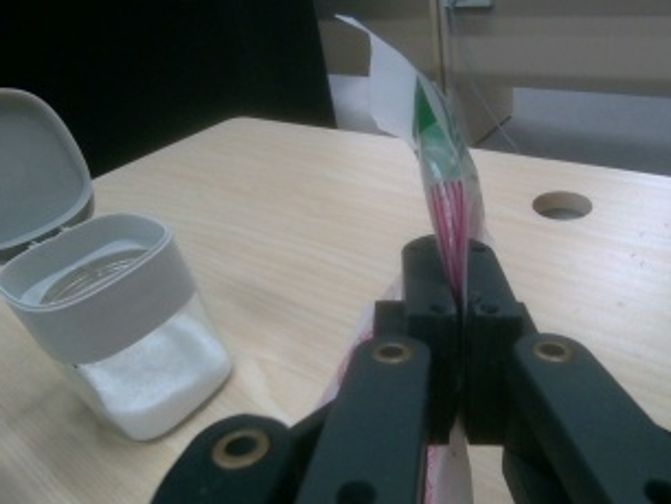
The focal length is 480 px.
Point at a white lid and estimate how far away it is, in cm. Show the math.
Pixel: (14, 182)
Opposite edges: (13, 90), (13, 255)
Size in the image = 255 - 90 = 165 px
Actual size ~ 8.4 cm
Depth = focal length * actual size / size in the image = 480 * 8.4 / 165 = 24.4 cm
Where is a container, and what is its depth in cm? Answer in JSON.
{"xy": [97, 285], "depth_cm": 21.6}
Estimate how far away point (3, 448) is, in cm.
27.6
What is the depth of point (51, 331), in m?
0.222
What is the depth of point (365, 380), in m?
0.065
